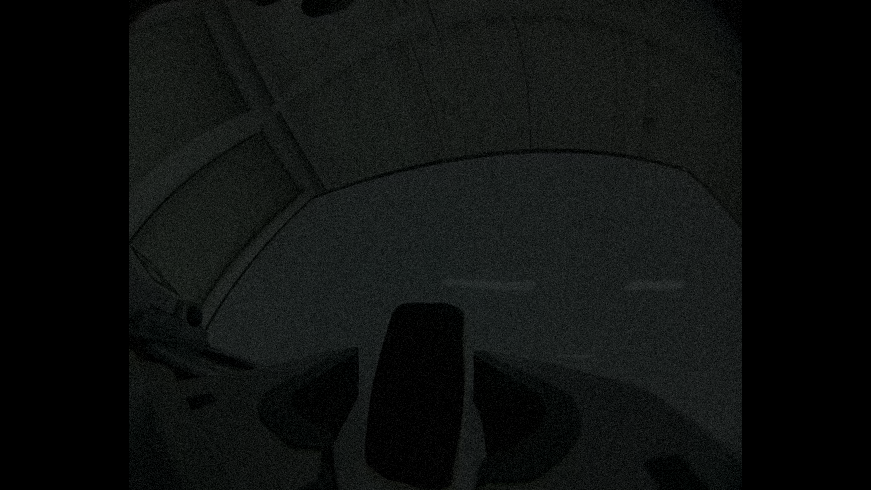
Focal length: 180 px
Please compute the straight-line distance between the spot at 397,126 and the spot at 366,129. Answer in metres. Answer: 0.294
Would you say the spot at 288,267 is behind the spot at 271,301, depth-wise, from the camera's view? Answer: yes
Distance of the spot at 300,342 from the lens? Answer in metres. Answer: 0.145
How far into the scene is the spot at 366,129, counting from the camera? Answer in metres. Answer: 1.343
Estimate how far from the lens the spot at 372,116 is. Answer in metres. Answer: 1.262
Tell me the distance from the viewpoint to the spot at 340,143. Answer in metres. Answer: 1.409
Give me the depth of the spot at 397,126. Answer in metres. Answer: 1.307
